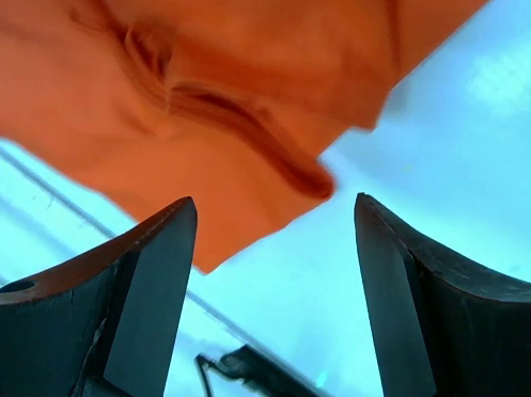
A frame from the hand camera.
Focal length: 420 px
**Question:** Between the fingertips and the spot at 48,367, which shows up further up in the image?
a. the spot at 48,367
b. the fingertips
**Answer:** b.

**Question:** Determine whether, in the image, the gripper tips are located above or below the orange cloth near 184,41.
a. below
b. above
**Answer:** a.

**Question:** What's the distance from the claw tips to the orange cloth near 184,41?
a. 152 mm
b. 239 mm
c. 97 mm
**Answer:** c.

